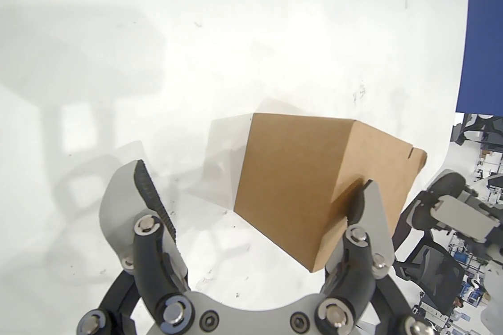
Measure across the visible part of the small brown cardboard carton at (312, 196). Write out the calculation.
True size ≈ 8.1 cm
Endpoints: (287, 252), (348, 119)
Apparent size = √((348 - 287)² + (252 - 119)²) = 146 px
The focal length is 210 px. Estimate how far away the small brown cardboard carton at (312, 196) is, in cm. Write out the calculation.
Depth = focal length × true size / apparent size = 210 × 8.1 / 146 = 11.7 cm
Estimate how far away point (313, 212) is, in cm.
11.3
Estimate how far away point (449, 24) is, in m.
0.33
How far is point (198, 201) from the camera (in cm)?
15.2
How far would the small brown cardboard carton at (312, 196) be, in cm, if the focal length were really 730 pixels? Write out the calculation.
Depth = focal length × true size / apparent size = 730 × 8.1 / 146 = 40.5 cm
